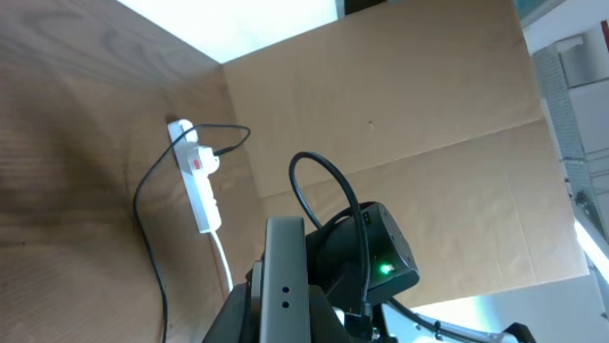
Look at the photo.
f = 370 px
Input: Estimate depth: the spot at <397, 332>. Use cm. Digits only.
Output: 34.5
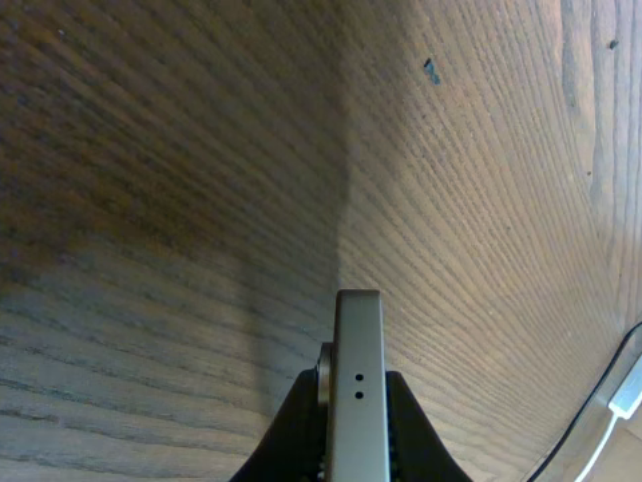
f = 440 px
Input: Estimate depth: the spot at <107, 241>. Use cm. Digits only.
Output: 8.8
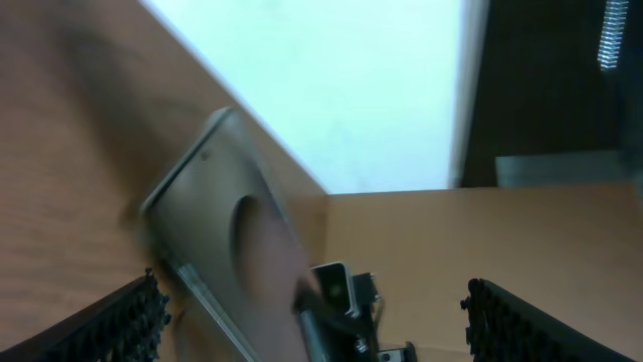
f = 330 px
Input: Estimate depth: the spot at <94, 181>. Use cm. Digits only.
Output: 31.6
